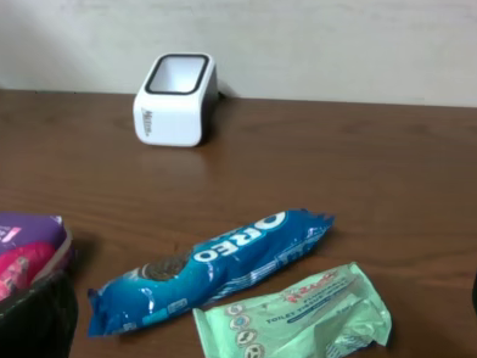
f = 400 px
In a mirror-image copy of this photo, is the green packet located at (x=278, y=334) to the left or right of the blue Oreo pack? -> Left
After a horizontal flip of the image, would the green packet located at (x=278, y=334) sit on the right side of the blue Oreo pack? -> No
